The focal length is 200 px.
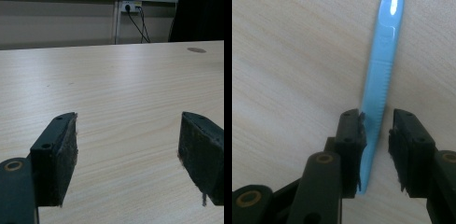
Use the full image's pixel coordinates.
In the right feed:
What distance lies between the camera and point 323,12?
0.111m

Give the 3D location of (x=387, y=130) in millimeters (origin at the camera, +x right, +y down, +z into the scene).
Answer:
(27, 11, 123)

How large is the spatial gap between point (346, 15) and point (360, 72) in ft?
0.104

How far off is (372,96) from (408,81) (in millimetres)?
26

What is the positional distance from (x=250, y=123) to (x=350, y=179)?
0.094 meters

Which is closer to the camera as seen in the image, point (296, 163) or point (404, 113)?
point (404, 113)

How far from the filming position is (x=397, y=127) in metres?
0.091

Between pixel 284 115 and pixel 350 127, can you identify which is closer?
pixel 350 127

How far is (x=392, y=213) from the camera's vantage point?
0.151m

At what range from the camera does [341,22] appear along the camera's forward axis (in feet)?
0.365

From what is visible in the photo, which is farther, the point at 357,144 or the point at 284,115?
the point at 284,115

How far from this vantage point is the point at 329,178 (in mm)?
59

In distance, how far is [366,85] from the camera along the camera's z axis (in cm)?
11.7

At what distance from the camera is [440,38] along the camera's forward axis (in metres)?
0.107

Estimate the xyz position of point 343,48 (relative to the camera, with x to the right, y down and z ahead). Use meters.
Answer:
(0.000, -0.036, 0.116)

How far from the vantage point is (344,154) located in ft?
0.237

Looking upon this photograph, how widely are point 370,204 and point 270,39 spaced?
0.131m
